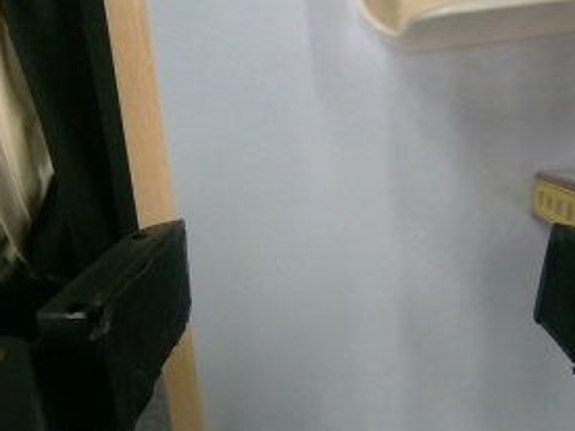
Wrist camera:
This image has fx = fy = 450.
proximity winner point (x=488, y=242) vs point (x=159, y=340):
Point (x=159, y=340)
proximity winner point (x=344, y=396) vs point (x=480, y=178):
Point (x=480, y=178)
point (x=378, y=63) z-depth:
9 in
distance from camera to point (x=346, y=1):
9 in
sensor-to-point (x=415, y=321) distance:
9 in
